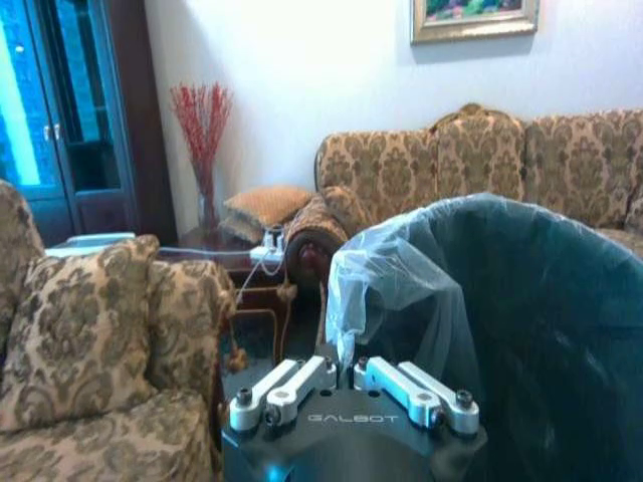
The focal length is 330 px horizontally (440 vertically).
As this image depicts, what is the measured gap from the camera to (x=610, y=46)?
6.718 ft

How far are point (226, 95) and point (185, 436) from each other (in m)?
1.862

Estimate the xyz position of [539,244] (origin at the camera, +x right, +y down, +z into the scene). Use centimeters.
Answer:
(14.9, 0.1, 22.8)

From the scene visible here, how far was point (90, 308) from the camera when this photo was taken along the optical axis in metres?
0.932

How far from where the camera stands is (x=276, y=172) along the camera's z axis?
7.629 ft

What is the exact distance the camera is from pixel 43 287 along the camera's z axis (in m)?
0.983

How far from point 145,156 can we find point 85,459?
170.3cm

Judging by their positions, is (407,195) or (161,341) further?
(407,195)

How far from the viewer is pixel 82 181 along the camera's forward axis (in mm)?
2055

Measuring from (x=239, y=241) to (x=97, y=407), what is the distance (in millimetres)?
1096

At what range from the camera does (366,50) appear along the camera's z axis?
2152 millimetres

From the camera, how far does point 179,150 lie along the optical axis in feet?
7.725

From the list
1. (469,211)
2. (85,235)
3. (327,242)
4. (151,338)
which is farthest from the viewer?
(85,235)

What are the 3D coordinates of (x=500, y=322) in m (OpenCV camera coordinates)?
(0.130, 0.045, 0.242)

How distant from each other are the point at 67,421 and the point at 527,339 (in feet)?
3.598

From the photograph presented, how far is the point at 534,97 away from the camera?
7.001 ft

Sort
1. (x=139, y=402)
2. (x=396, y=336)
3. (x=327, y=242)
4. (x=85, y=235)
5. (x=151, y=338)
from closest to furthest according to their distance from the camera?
(x=396, y=336)
(x=139, y=402)
(x=151, y=338)
(x=327, y=242)
(x=85, y=235)

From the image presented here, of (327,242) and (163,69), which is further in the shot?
(163,69)

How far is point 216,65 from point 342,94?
877 millimetres

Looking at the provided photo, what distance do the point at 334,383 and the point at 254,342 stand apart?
1.671 m

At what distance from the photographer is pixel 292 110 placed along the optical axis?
2.246 metres

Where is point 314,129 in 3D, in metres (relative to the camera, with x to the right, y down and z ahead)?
(-0.083, -0.591, 2.257)

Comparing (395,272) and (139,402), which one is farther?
(139,402)
